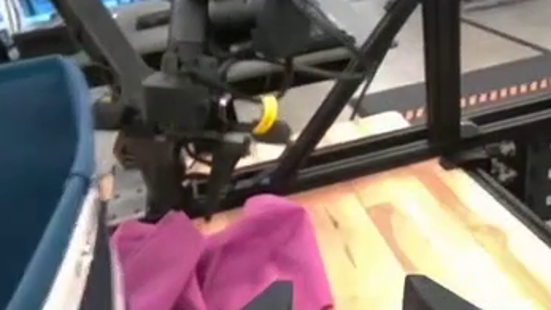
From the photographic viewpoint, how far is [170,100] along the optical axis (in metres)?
0.48

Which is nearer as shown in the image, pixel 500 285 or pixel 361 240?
pixel 500 285

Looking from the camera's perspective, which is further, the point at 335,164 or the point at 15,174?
the point at 335,164

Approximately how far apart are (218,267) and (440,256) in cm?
21.8

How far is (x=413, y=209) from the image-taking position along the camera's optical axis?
1.796 ft

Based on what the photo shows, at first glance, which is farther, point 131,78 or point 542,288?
point 131,78

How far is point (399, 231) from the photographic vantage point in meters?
0.52

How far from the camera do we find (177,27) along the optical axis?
1.498ft

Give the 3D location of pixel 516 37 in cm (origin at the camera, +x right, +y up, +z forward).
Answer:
(153.4, 74.2, 325.5)

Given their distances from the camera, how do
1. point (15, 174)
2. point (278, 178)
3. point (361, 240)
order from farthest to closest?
point (278, 178), point (361, 240), point (15, 174)

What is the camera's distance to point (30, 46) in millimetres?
944

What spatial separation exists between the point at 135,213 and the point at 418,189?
331mm

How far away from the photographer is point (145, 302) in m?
0.46

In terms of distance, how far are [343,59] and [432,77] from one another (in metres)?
0.12

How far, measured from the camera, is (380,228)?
52.8 cm

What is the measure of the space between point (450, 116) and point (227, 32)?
33.5 centimetres

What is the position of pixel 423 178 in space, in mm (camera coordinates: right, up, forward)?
(176, -29, 602)

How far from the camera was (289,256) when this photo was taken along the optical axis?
50.6 centimetres

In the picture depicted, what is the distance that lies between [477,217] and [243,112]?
261 mm

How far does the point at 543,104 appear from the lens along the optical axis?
0.68 metres

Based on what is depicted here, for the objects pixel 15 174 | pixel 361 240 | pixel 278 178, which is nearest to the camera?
pixel 15 174

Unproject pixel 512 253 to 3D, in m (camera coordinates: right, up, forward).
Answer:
(0.220, -0.091, 0.458)

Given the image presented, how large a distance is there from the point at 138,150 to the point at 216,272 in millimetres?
153
